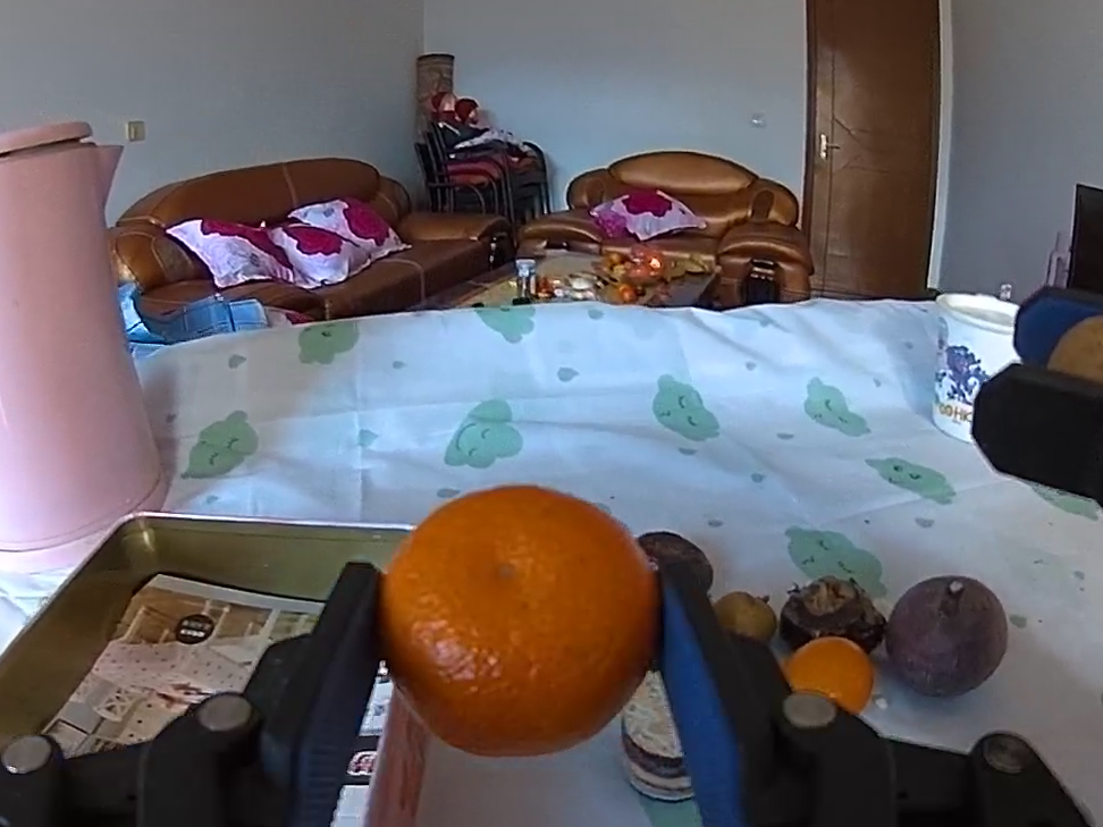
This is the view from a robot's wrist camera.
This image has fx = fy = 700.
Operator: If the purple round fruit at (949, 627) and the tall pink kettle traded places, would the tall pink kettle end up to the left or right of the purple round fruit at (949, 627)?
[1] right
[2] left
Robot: [1]
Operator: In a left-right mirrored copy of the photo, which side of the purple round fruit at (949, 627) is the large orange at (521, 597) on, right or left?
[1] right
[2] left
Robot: [1]
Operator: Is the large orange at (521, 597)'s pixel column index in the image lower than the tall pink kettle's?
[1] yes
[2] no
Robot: [2]
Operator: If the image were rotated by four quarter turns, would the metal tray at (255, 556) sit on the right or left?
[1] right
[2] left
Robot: [2]
